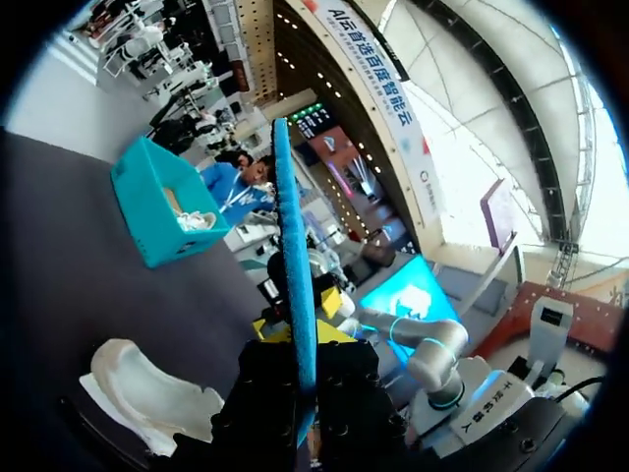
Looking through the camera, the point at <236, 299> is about 73 cm away.
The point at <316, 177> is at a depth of 701 cm.
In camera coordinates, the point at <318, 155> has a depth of 689 cm.
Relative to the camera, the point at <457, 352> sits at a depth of 38 cm.
